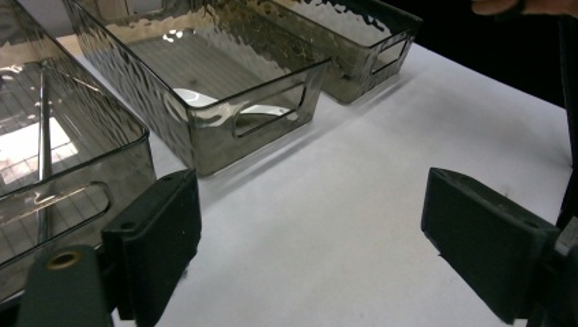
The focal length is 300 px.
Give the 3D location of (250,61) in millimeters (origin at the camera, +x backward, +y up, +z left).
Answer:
(-372, 128, 49)

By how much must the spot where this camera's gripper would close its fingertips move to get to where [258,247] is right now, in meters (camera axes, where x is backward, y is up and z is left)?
(-0.108, -0.055, 0.033)

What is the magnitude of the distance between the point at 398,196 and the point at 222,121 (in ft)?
0.568

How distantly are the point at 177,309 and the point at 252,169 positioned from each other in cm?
12.8

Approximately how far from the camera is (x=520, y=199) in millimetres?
299

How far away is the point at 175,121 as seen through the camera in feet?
0.758

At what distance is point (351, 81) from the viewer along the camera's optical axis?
0.343 m

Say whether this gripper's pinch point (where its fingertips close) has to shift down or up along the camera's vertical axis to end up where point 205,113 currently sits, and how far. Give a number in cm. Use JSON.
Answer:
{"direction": "up", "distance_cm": 4.2}

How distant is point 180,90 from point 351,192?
19.4cm

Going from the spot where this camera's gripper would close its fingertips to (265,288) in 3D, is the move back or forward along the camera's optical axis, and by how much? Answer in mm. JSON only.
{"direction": "forward", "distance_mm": 88}

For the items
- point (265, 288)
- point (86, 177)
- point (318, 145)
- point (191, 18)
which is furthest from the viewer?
point (191, 18)

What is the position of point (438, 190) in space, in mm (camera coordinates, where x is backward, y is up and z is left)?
(-89, -8, -45)

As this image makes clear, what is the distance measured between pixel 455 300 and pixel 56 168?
0.327m

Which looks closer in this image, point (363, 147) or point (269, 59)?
point (363, 147)

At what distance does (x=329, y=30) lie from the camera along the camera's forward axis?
325mm

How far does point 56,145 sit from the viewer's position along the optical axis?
0.254 m

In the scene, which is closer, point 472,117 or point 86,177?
point 86,177

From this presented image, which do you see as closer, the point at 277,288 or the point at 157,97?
the point at 277,288

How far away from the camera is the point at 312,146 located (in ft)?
1.001

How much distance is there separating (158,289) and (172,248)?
11mm

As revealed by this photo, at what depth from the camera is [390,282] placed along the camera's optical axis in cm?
21.8

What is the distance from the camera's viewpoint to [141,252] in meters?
0.064

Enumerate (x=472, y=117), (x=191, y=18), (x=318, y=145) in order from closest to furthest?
(x=318, y=145), (x=472, y=117), (x=191, y=18)

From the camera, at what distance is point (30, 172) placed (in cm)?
23.2

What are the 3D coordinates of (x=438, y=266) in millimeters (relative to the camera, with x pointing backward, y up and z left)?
(-233, -81, -118)

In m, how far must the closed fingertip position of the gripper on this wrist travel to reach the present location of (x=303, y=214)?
0.138

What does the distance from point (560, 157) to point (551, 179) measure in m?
0.057
